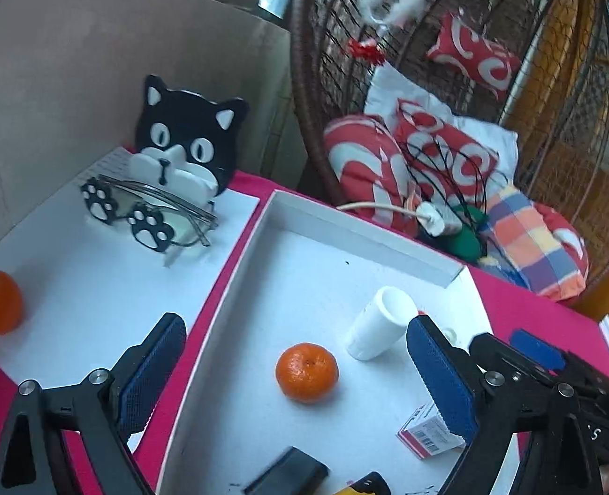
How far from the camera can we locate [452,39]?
2.035 ft

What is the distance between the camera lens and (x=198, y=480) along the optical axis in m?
0.114

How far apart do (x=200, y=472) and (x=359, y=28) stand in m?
0.707

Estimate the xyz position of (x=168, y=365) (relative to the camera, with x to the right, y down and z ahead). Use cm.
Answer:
(-4.7, 4.2, 8.7)

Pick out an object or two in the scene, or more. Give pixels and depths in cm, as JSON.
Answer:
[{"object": "tangerine", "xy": [307, 373], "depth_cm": 16.4}, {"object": "white bottle", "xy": [378, 331], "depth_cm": 19.0}]

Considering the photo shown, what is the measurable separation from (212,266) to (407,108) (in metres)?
0.694

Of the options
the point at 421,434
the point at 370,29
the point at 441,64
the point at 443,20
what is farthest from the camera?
the point at 441,64

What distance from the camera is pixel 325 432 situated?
0.164 metres

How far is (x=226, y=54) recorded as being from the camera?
1.604 ft

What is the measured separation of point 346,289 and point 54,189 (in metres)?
0.321

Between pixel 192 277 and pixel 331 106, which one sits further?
pixel 331 106

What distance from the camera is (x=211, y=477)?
11.9 centimetres

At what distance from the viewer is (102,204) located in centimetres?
20.2

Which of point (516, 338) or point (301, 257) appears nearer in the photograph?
point (516, 338)

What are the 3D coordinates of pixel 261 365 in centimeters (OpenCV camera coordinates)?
(-3.0, 8.2, 18.7)

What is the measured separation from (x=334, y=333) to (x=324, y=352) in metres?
0.051

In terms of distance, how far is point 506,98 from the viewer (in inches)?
30.23

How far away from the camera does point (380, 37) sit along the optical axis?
0.439 meters
